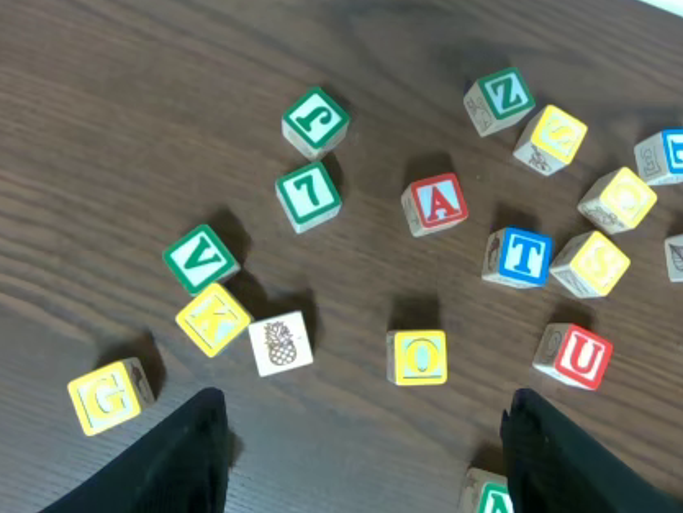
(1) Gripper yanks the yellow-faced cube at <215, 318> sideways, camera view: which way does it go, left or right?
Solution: right
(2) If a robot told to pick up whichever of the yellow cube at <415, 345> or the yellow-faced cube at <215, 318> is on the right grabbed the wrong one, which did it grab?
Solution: the yellow-faced cube
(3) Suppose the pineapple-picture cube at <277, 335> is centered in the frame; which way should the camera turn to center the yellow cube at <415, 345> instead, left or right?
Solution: right
